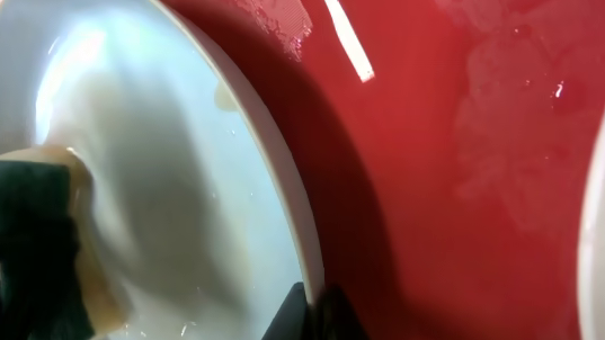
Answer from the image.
The point at x=268, y=18 lies at roughly 9.5 cm from the camera.
Depth comparison of the point at x=452, y=121 and the point at x=5, y=232: the farther is the point at x=5, y=232.
The point at x=508, y=170 and the point at x=268, y=18 are 6.8 cm apart.
The scene depth at the point at x=248, y=319 is 12.1 cm.
The point at x=585, y=249 sits 6.8 cm from the camera.
